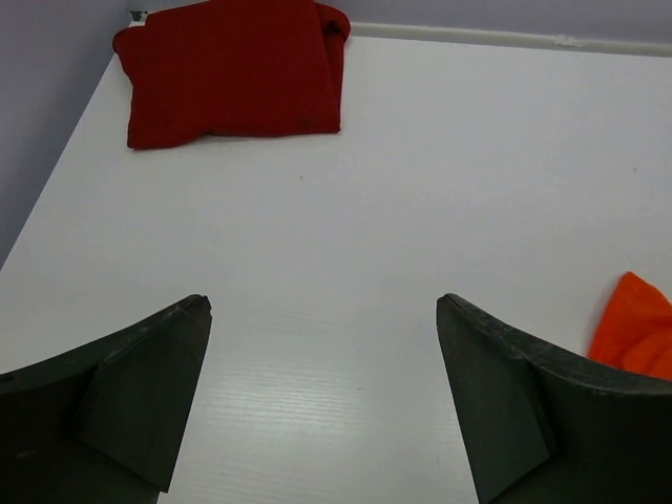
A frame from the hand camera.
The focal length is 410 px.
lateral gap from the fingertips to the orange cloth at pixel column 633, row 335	Right: 26.0 cm
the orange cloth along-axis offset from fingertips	8.6 cm
